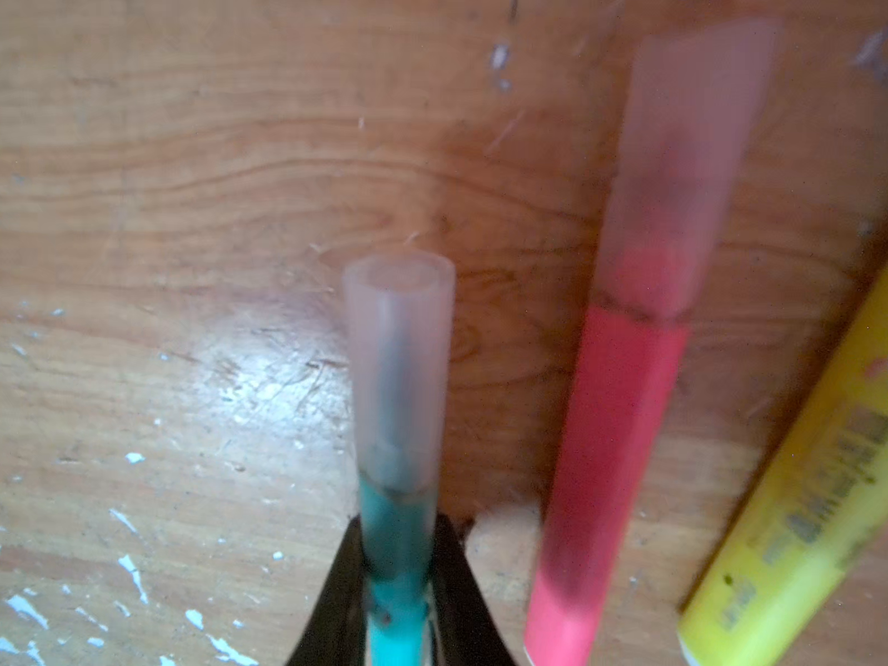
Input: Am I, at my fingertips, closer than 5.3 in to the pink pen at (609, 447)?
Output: yes
